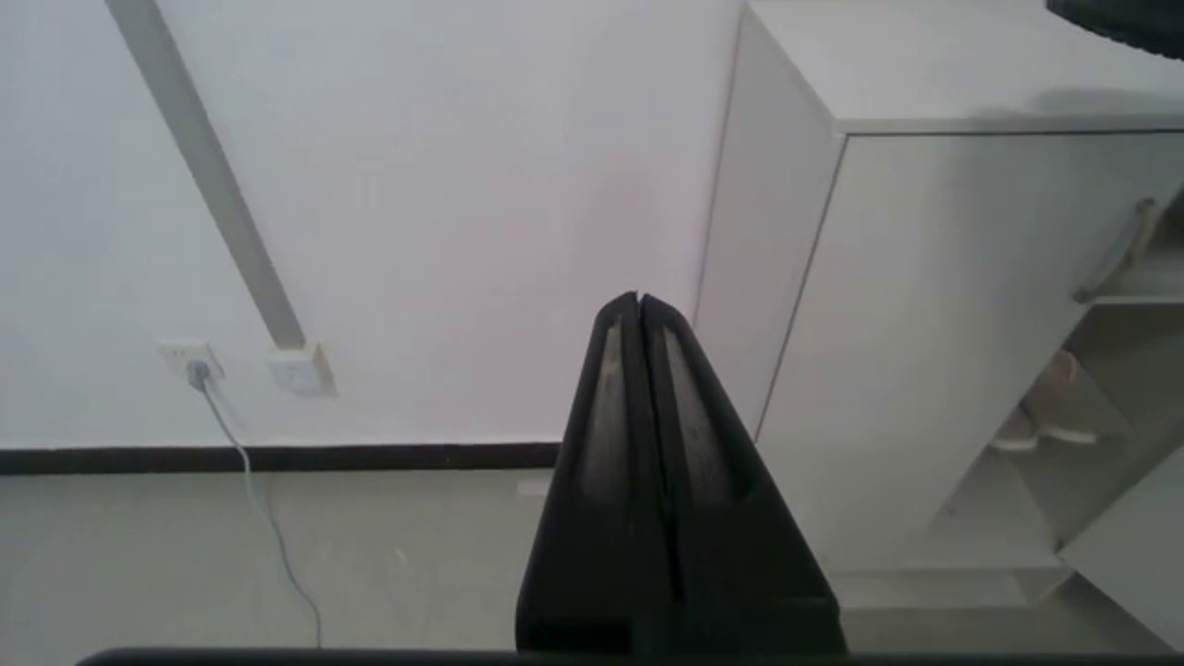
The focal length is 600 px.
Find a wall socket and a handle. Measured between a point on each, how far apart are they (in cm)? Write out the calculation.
Wall socket: pixel (178, 350), depth ~ 91.7 cm
Handle: pixel (1149, 215), depth ~ 46.4 cm
Gap in the image plane ~ 107.4 cm
Depth gap = 91.7 - 46.4 = 45.3 cm
Total distance = sqrt(gap in the image plane**2 + depth gap**2) = sqrt(107.4**2 + 45.3**2) = 116.6 cm
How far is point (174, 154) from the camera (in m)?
0.711
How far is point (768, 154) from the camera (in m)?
0.557
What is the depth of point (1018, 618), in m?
1.009
